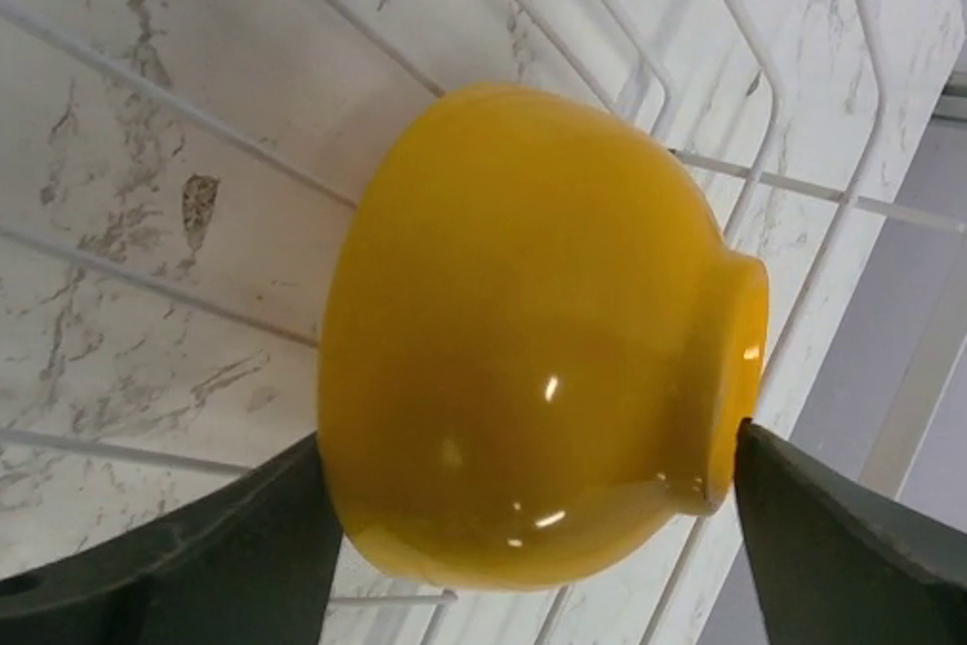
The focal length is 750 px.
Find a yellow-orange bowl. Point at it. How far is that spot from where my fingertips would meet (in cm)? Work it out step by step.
Where the fingertips would meet: pixel (540, 440), depth ≈ 14.9 cm
Yellow-orange bowl: pixel (515, 373), depth ≈ 11.2 cm
Ahead = object depth - fingertip depth = 11.2 - 14.9 = -3.7 cm
Right of the fingertips ≈ -0.3 cm
Down from the fingertips ≈ -1.5 cm
Straight-line distance = sqrt(ahead^2 + right^2 + down^2) = sqrt((-3.7)^2 + (-0.3)^2 + (-1.5)^2) = 4.0 cm
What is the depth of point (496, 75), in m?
0.20
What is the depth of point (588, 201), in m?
0.12
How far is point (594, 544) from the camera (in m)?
0.12
